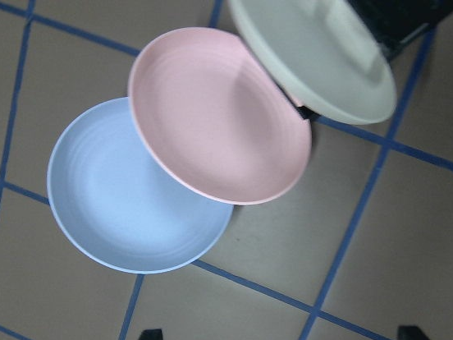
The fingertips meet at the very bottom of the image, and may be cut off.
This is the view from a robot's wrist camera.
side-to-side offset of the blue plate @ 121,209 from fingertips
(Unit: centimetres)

Approximately 17cm left.

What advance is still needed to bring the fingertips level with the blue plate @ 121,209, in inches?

About 12in along the axis.

